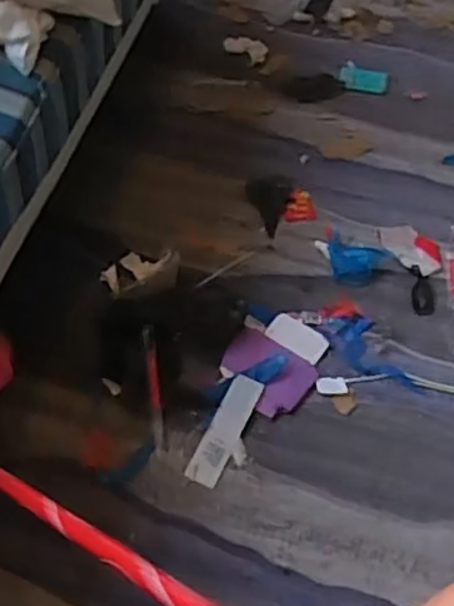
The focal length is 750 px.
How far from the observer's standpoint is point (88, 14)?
45.57 inches

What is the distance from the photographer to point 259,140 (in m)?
1.61

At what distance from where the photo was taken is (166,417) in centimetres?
113.5

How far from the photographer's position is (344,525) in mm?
1090

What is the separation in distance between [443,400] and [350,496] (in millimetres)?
234

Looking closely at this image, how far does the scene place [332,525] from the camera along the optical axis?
1.09 metres

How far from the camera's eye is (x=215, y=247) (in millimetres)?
1401

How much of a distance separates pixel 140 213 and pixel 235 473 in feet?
1.83

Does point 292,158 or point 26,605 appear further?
point 292,158

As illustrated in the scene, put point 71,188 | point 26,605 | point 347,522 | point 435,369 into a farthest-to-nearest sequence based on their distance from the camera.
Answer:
point 71,188 → point 435,369 → point 347,522 → point 26,605

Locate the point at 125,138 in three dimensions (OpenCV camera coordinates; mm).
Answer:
(-216, -344, 1572)

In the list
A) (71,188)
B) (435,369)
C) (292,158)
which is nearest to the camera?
(435,369)

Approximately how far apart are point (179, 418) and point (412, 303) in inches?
18.97

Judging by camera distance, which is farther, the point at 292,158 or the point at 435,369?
the point at 292,158

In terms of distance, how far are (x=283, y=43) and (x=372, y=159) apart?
0.45 metres

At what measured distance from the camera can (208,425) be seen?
1138 mm

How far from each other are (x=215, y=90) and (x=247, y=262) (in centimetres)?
51.8

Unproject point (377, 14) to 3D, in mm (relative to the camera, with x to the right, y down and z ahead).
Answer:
(369, -720, 1959)

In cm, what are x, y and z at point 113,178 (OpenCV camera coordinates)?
(-22.5, -24.1, 145.5)

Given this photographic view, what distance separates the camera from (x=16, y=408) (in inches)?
43.37

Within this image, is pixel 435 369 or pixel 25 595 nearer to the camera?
pixel 25 595

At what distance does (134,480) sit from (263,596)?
0.789 ft

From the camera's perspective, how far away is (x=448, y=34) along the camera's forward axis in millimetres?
1902
